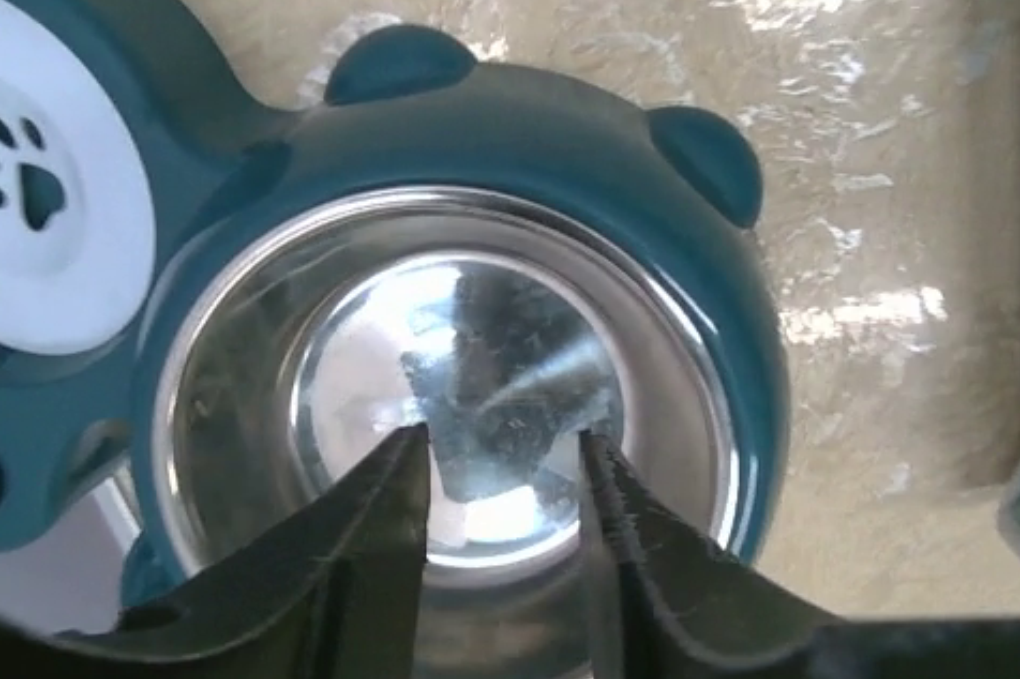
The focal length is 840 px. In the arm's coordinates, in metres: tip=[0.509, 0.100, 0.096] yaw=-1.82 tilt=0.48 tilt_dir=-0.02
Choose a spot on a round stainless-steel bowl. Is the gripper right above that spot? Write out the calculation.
Round stainless-steel bowl: at (459, 309)
Spot straight below the gripper: (523, 368)
Offset right in the picture: about -0.014 m
Offset up in the picture: about 0.013 m
Picture right, in the arm's axes = (cos(yaw), sin(yaw)) = (cos(-1.82), sin(-1.82)) = (-0.247, -0.969)
Picture up, in the arm's axes = (-sin(yaw), cos(yaw)) = (0.969, -0.247)
Move = offset right * picture right + offset up * picture up = -0.014 * (-0.247, -0.969) + 0.013 * (0.969, -0.247) = (0.016, 0.010) m
Target = tip + move = (0.509, 0.100) + (0.016, 0.010) = (0.525, 0.110) m
Distance to move = sqrt(0.016^2 + 0.010^2) = 0.019 m
Lined up (within 0.02 m)? 0.019 < 0.02, so yes
